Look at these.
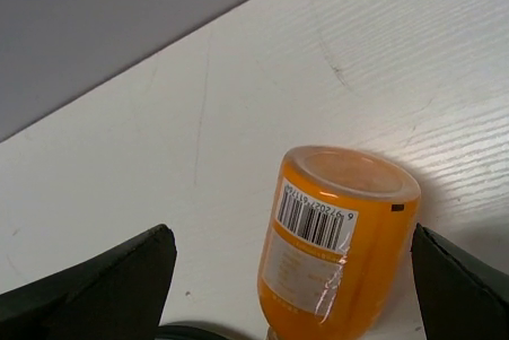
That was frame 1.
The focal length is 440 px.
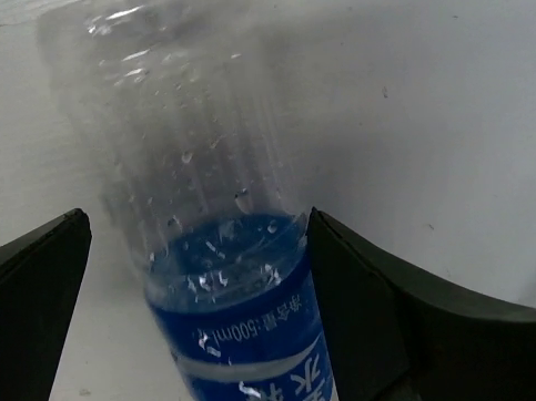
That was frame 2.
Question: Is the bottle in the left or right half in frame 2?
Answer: left

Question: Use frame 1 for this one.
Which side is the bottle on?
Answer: right

